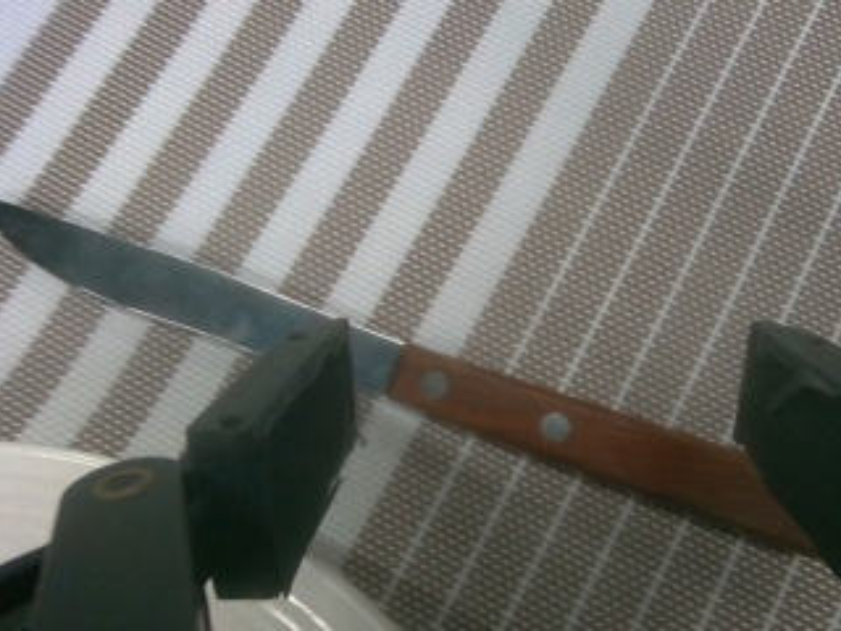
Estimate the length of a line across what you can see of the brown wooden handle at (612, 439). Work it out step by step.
Actual size ≈ 1.3 cm
Edges: (600, 474), (622, 415)
Size in the image = √((622 - 600)² + (474 - 415)²) = 63 px
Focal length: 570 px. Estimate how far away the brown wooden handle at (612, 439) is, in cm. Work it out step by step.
Depth = focal length × actual size / size in the image = 570 × 1.3 / 63 = 11.8 cm
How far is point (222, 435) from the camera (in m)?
0.06
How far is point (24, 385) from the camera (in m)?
0.13
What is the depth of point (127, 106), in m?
0.14
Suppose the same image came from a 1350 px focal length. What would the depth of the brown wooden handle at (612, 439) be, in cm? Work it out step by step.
Depth = focal length × actual size / size in the image = 1350 × 1.3 / 63 = 27.9 cm
